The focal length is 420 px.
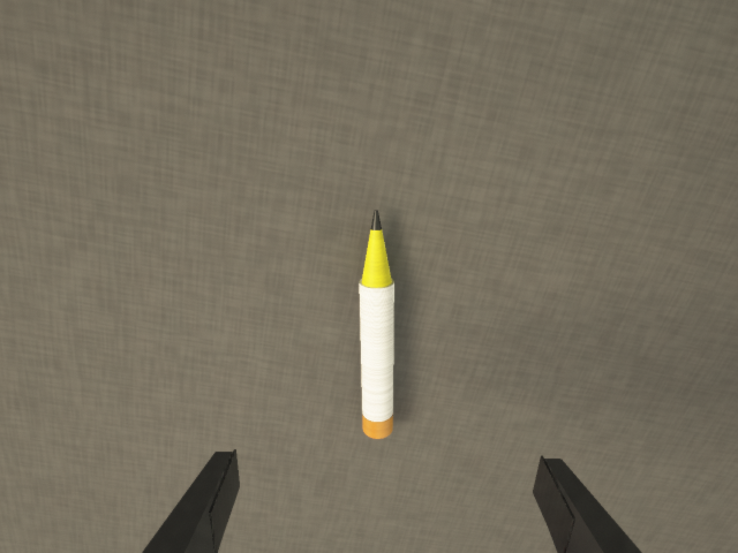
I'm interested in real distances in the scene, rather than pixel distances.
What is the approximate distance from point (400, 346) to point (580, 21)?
0.577ft

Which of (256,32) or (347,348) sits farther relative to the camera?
(347,348)

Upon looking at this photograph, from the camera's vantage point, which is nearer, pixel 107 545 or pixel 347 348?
pixel 347 348

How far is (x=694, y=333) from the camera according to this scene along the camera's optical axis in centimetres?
23.5

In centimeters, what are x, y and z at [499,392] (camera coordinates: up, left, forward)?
(-6.9, -7.8, 25.0)

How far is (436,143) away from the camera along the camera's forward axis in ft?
0.647

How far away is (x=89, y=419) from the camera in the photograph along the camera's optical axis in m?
0.258

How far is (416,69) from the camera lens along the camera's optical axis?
0.185 meters

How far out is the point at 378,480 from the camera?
0.277 m

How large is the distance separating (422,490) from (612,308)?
6.58 inches

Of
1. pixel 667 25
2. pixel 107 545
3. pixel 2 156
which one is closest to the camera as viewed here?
pixel 667 25

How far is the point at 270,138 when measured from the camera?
0.196 meters

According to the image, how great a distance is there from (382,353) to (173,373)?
12.6cm

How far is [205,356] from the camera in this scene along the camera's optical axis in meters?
0.241

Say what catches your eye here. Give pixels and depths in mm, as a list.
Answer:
- marker (377, 336): 216 mm

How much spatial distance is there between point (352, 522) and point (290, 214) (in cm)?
22.0

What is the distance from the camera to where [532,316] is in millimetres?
231

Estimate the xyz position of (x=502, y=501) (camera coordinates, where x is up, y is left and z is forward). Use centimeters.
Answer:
(-15.3, -9.0, 28.4)
